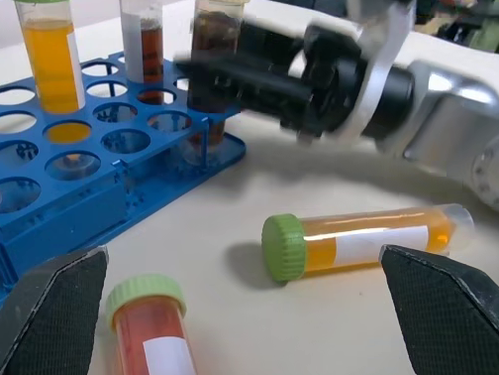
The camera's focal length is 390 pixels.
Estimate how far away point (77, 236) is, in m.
0.212
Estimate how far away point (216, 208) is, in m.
0.260
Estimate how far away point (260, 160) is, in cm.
30.4
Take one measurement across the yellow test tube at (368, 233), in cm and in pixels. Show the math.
True size ~ 12.5 cm
Edges: (263, 251), (470, 216)
Apparent size = sqrt((470 - 263)**2 + (251 - 216)**2) = 210 px
